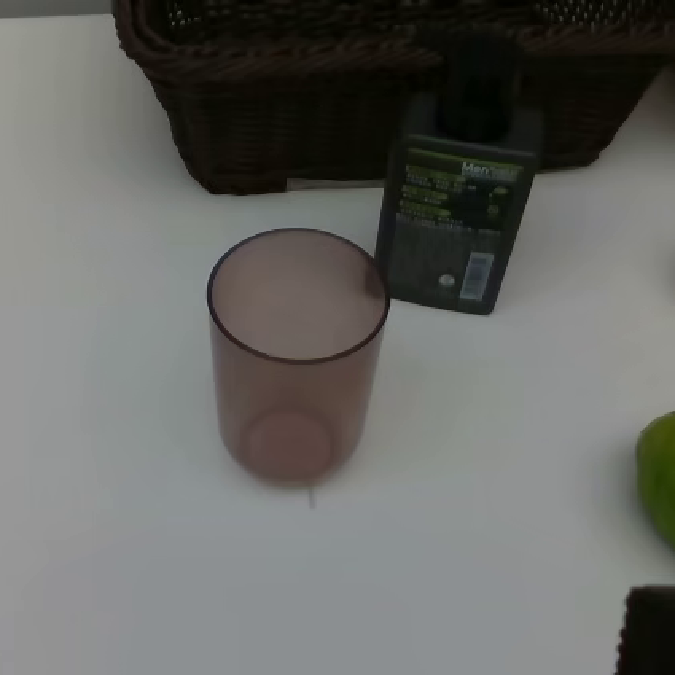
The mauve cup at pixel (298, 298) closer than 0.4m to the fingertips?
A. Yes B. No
A
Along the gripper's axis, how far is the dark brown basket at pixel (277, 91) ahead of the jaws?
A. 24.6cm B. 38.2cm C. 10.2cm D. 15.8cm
B
